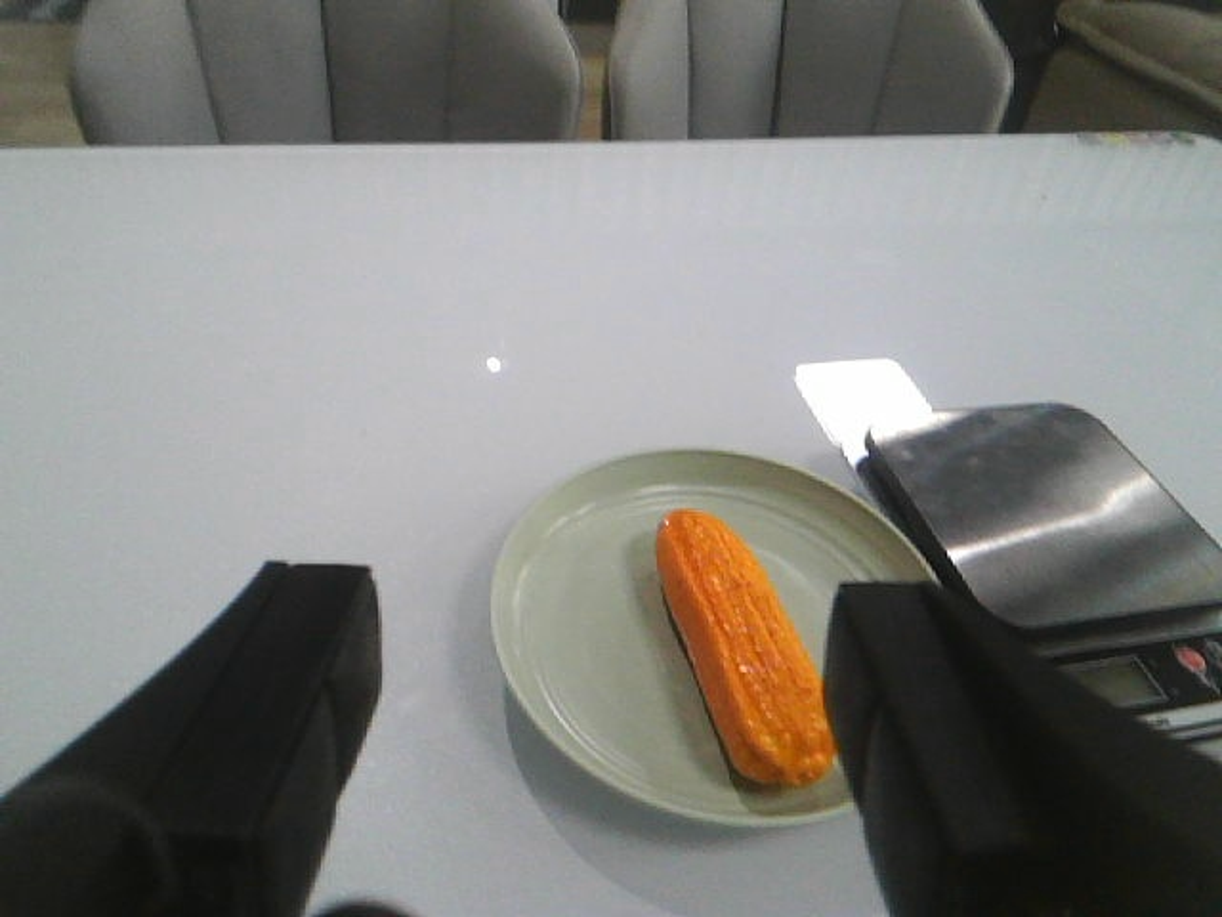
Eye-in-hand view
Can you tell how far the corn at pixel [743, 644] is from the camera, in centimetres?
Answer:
roughly 36.4 centimetres
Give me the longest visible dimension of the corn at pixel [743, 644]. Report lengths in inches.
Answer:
roughly 5.0 inches
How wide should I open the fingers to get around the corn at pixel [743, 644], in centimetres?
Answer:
roughly 4.4 centimetres
